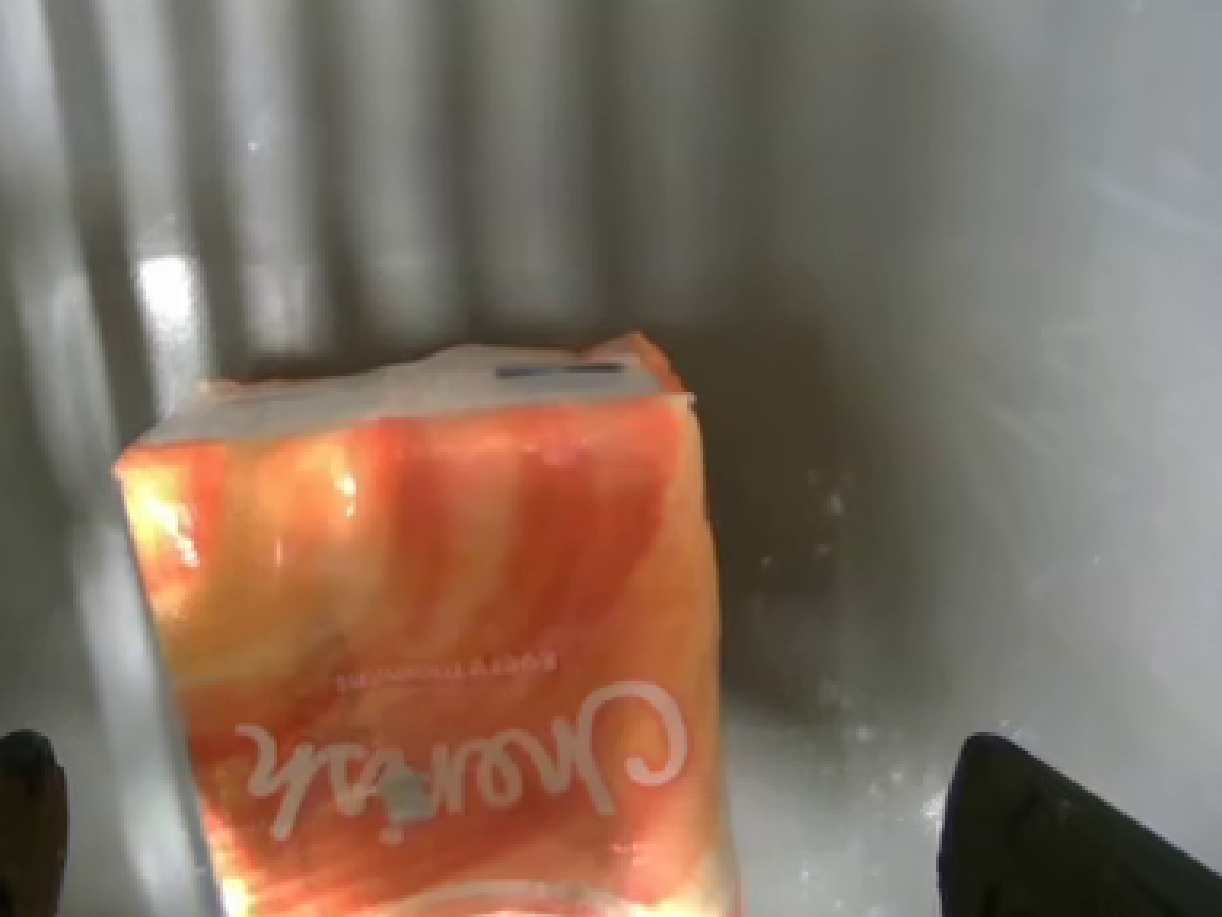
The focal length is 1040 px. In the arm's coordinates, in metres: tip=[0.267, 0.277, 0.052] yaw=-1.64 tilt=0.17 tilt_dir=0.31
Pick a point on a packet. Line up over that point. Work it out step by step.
Packet: pixel (424, 533)
Going straight down, the gripper lands at: (477, 795)
Error right in the image ~ -0.004 m
Error up in the image ~ 0.027 m
Image right, in the arm's axes = (cos(yaw), sin(yaw)) = (cos(-1.64), sin(-1.64)) = (-0.069, -0.998)
Image up, in the arm's axes = (-sin(yaw), cos(yaw)) = (0.998, -0.069)
Move = error right * image right + error up * image up = -0.004 * (-0.069, -0.998) + 0.027 * (0.998, -0.069) = (0.027, 0.002) m
Target = tip + move = (0.267, 0.277) + (0.027, 0.002) = (0.294, 0.279) m
Distance to move = sqrt(0.027**2 + 0.002**2) = 0.027 m
Lined up already (within 0.02 m)? 0.027 >= 0.02, so no
